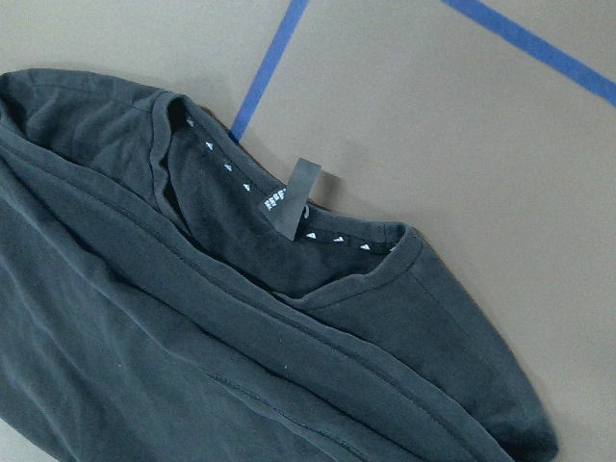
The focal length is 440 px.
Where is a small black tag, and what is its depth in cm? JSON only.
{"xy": [283, 206], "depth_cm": 30.2}
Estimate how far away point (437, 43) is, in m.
0.26
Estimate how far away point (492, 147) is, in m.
0.26
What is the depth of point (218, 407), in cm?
35.7
